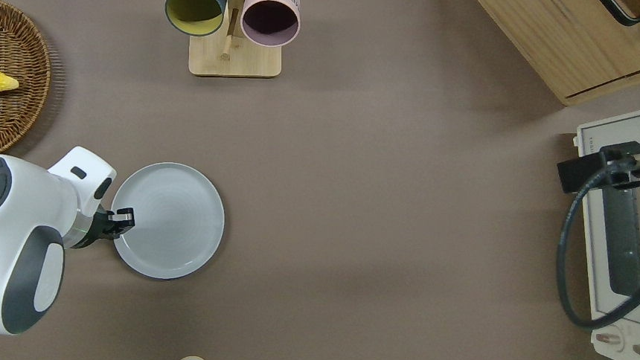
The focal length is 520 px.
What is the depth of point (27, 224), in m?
0.522
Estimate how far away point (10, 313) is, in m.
0.499
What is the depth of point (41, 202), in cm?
53.9
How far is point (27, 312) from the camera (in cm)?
51.0
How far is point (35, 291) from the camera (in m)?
0.514
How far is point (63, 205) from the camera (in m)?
0.588
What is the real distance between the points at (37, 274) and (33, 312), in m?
0.041
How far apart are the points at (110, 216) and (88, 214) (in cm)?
9.2
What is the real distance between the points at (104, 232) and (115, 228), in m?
0.039
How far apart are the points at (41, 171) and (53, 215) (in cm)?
5.0
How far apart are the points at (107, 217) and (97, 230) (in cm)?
3.1
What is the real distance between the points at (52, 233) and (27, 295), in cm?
6.7
